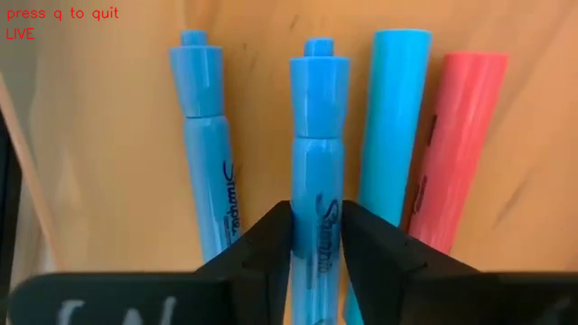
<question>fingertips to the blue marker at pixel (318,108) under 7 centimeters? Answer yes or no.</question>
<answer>yes</answer>
